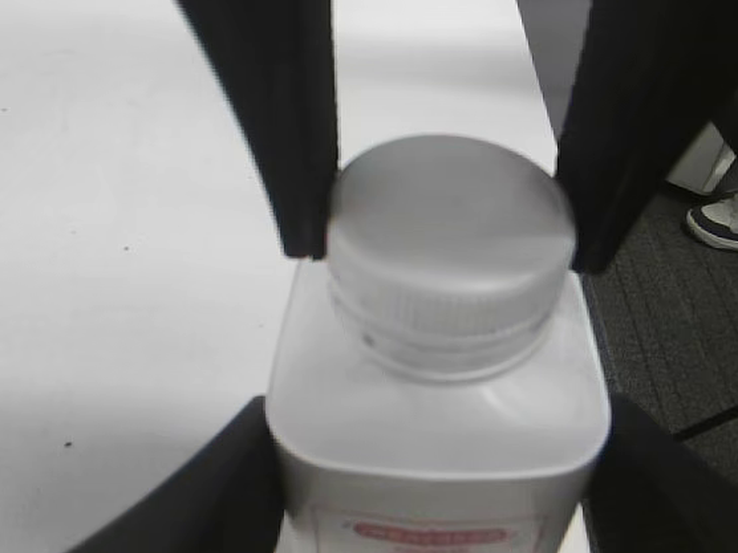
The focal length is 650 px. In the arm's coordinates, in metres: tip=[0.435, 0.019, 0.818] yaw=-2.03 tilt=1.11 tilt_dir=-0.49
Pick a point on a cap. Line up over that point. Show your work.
Cap: at (453, 243)
Where the gripper would land: (439, 447)
Error right in the picture ~ -0.002 m
Error up in the picture ~ 0.009 m
Picture right, in the arm's axes = (cos(yaw), sin(yaw)) = (cos(-2.03), sin(-2.03)) = (-0.443, -0.896)
Picture up, in the arm's axes = (-sin(yaw), cos(yaw)) = (0.896, -0.443)
Move = error right * picture right + error up * picture up = -0.002 * (-0.443, -0.896) + 0.009 * (0.896, -0.443) = (0.009, -0.002) m
New position = tip + move = (0.435, 0.019) + (0.009, -0.002) = (0.444, 0.017) m
Distance to move = sqrt(0.009**2 + (-0.002)**2) = 0.009 m
Lined up before moving (within 0.02 m)? 0.009 < 0.02, so yes
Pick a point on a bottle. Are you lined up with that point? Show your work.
Bottle: at (438, 409)
Where the gripper would land: (439, 447)
Error right in the picture ~ -0.002 m
Error up in the picture ~ -0.005 m, ignoring height (the point only appears above the landing spot because of the viewpoint)
Picture right, in the arm's axes = (cos(yaw), sin(yaw)) = (cos(-2.03), sin(-2.03)) = (-0.443, -0.896)
Picture up, in the arm's axes = (-sin(yaw), cos(yaw)) = (0.896, -0.443)
Move = error right * picture right + error up * picture up = -0.002 * (-0.443, -0.896) + (-0.005) * (0.896, -0.443) = (-0.004, 0.004) m
New position = tip + move = (0.435, 0.019) + (-0.004, 0.004) = (0.431, 0.023) m
Distance to move = sqrt((-0.004)**2 + 0.004**2) = 0.006 m
Lined up (within 0.02 m)? 0.006 < 0.02, so yes
